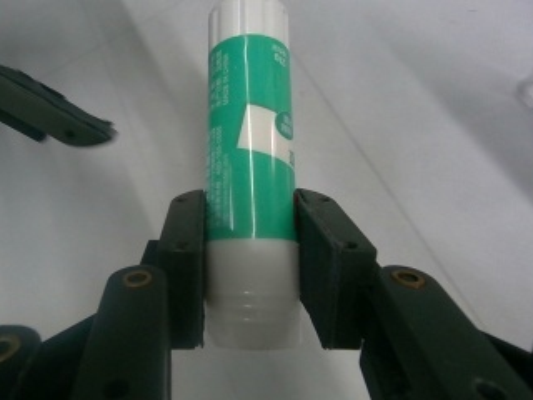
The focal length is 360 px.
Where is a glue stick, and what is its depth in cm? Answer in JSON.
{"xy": [250, 240], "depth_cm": 7.4}
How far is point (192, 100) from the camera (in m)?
0.187
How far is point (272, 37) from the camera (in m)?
0.086
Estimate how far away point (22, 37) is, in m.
0.233
